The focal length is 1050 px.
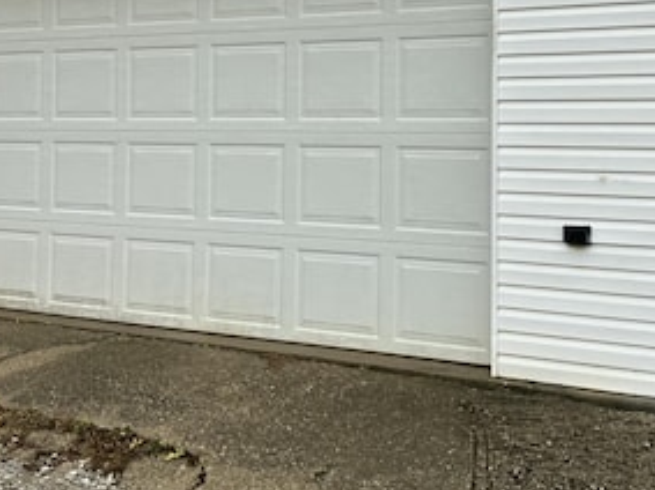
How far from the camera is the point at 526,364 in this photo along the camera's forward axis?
470 cm

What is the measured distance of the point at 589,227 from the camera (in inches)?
177

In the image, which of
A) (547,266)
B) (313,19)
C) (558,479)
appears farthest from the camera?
(313,19)

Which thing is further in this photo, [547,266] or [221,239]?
[221,239]

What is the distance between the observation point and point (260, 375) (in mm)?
5107

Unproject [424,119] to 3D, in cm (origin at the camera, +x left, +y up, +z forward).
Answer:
(-48, 62, 513)

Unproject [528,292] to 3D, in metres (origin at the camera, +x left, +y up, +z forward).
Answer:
(-0.90, -0.21, 4.68)

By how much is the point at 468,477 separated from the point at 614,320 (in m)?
1.01

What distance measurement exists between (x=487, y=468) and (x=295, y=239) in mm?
1972

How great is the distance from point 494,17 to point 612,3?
22.6 inches

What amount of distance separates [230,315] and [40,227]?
1.49 meters

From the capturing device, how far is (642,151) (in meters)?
4.35

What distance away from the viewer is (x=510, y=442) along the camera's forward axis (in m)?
4.18

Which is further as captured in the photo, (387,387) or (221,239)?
(221,239)

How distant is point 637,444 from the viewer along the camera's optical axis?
4075 mm

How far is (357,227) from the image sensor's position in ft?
17.7

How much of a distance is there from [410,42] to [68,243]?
257 cm

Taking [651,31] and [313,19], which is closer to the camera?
[651,31]

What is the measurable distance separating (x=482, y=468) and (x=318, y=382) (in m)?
1.14

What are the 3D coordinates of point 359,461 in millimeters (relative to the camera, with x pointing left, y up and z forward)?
(-132, -828, 4167)

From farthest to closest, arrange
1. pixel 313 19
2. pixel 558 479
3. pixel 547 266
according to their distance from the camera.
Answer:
pixel 313 19
pixel 547 266
pixel 558 479

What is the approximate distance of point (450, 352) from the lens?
5.15m

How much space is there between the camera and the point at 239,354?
5.47m
